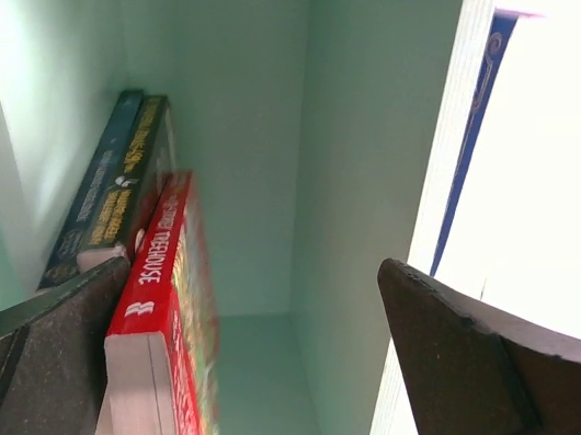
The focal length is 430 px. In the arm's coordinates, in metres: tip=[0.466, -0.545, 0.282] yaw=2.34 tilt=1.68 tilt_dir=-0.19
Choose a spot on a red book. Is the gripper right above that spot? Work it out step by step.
Red book: at (163, 333)
Going straight down, the gripper lands at: (167, 276)
Offset right in the image ≈ 0.031 m
Offset up in the image ≈ 0.005 m, ignoring height (the point only appears below the landing spot because of the viewpoint)
Image right, in the arm's axes = (cos(yaw), sin(yaw)) = (cos(2.34), sin(2.34)) = (-0.696, 0.718)
Image up, in the arm's axes = (-sin(yaw), cos(yaw)) = (-0.718, -0.696)
Move = offset right × image right + offset up × image up = 0.031 × (-0.696, 0.718) + 0.005 × (-0.718, -0.696) = (-0.025, 0.019) m
New position = tip + move = (0.466, -0.545) + (-0.025, 0.019) = (0.441, -0.526) m
Length of the move = √((-0.025)² + 0.019²) = 0.031 m
Lined up (within 0.02 m)? 0.031 ≥ 0.02, so no
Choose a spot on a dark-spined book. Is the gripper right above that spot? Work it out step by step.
Dark-spined book: at (114, 235)
Going straight down, the gripper lands at: (167, 276)
Offset right in the image ≈ -0.026 m
Offset up in the image ≈ -0.007 m, ignoring height (the point only appears above the landing spot because of the viewpoint)
Image right, in the arm's axes = (cos(yaw), sin(yaw)) = (cos(2.34), sin(2.34)) = (-0.696, 0.718)
Image up, in the arm's axes = (-sin(yaw), cos(yaw)) = (-0.718, -0.696)
Move = offset right × image right + offset up × image up = -0.026 × (-0.696, 0.718) + (-0.007) × (-0.718, -0.696) = (0.023, -0.014) m
New position = tip + move = (0.466, -0.545) + (0.023, -0.014) = (0.489, -0.559) m
Length of the move = √(0.023² + (-0.014)²) = 0.027 m
Lined up (within 0.02 m)? 0.027 ≥ 0.02, so no
